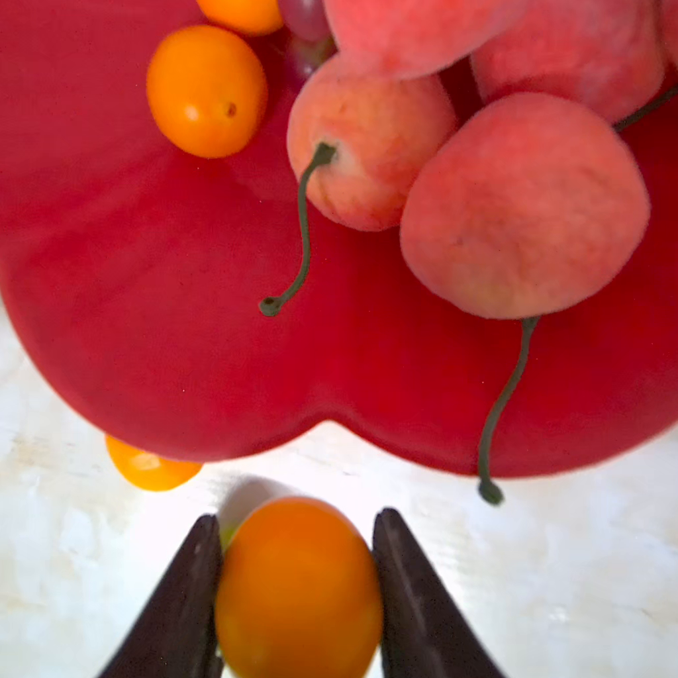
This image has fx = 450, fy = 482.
Operator: Would the orange ball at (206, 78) turn out too wide for fingers spreading to 20 millimetres?
Robot: yep
Operator: The fruit bowl at (8, 12) stays put; to reach it, must the peach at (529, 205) move farther from the camera or closer to it?
Robot: farther
Operator: If a person carried the peach to the orange ball, would they be moving it farther from the camera or closer to the camera?
Robot: farther
Operator: With the orange fruit at (299, 591) as the reference, is the fruit bowl at (8, 12) to its left or right in the image?
Robot: left
Operator: Moving the fruit bowl at (8, 12) toward the peach: up or down, as seen in the picture?
Robot: down
Operator: Which way along the image's horizontal axis does the orange ball need to go to meet the peach? Reply with left or right.
Robot: right
Operator: Which is true of the orange ball compared with the orange fruit at (299, 591): it is farther from the camera, or it is closer to the camera?
Robot: farther
